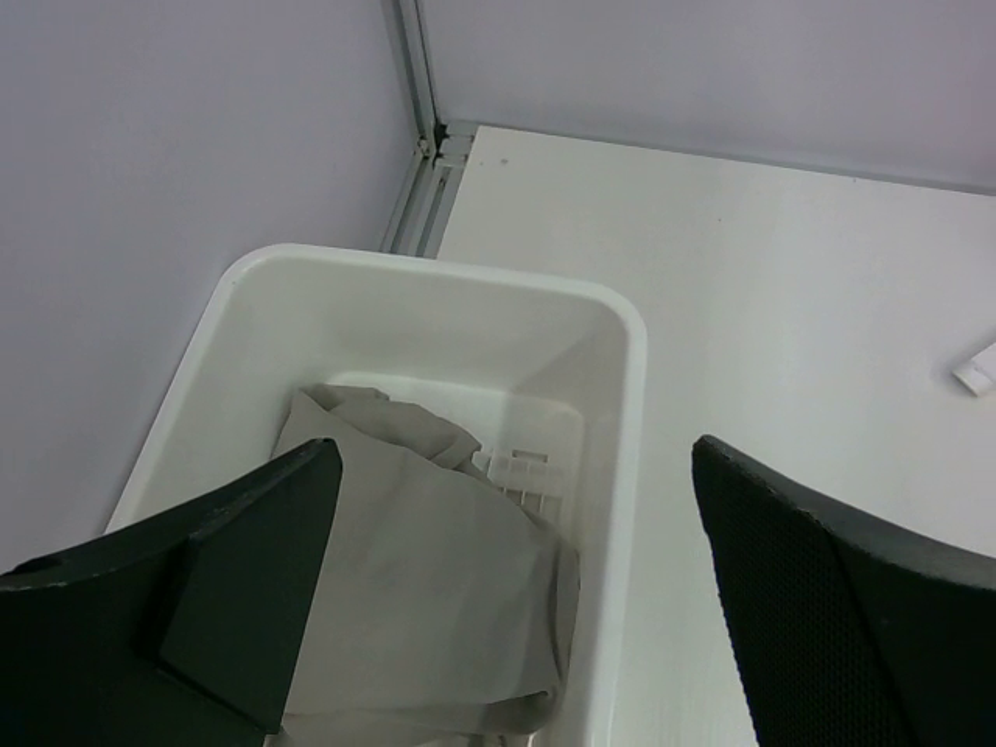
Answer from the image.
Check: the white bin at (624, 405) lies to the left of the end effector? Reply YES or NO.
Answer: NO
Teleop check — nudging the hand 20 centimetres forward, would it still be short of the white bin at (624, 405)? Reply YES or NO.
Answer: NO
